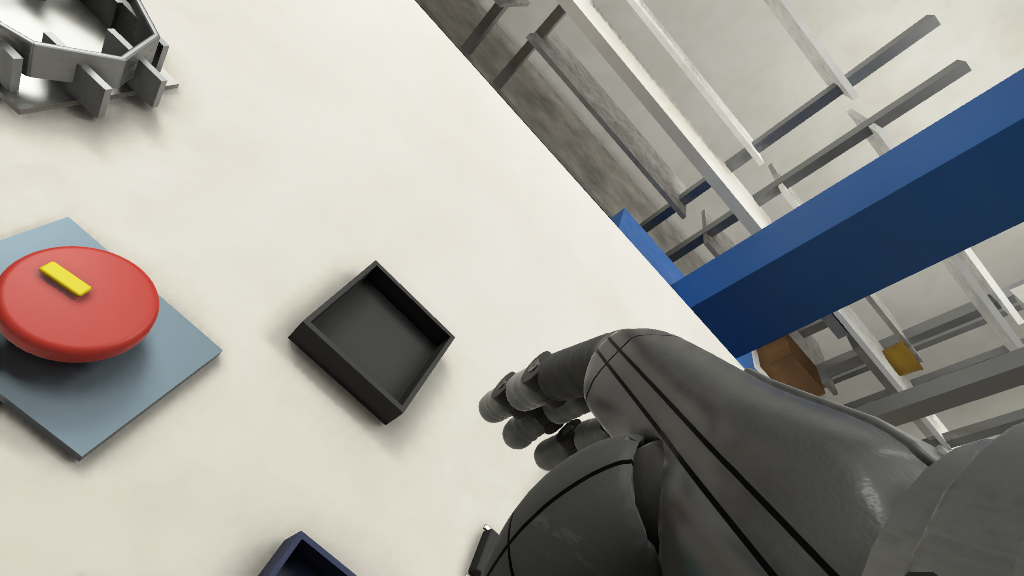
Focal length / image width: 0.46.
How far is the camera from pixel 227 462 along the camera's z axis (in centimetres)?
29.2

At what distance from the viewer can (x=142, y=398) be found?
0.273 meters

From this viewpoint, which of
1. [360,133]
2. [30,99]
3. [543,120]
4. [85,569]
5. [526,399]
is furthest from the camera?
[543,120]

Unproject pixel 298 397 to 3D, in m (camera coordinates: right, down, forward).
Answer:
(-0.152, 0.078, 0.343)

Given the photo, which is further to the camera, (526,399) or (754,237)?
(754,237)

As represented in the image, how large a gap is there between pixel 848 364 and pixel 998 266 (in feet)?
8.540

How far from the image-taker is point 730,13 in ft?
12.008

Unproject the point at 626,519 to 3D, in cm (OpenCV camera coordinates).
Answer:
(1.6, 3.3, 6.9)

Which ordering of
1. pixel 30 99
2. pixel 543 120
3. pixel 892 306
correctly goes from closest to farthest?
pixel 30 99
pixel 543 120
pixel 892 306

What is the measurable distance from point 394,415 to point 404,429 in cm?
2.5

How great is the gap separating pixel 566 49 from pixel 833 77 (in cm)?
136.9

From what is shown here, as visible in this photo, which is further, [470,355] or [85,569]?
[470,355]

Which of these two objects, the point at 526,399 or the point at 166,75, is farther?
the point at 166,75

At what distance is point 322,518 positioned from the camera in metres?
0.312

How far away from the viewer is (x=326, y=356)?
1.178ft

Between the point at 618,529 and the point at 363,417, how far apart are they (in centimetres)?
33.4

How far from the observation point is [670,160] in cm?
430.6

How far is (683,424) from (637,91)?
89.59 inches

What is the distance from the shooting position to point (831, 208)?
1.496 meters

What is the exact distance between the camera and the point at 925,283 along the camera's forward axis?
13.710ft

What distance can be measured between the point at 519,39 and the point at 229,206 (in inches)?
171.07

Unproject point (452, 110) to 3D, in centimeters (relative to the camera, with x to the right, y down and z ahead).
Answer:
(-9.2, -27.6, 75.1)

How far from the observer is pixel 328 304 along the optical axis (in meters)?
0.370
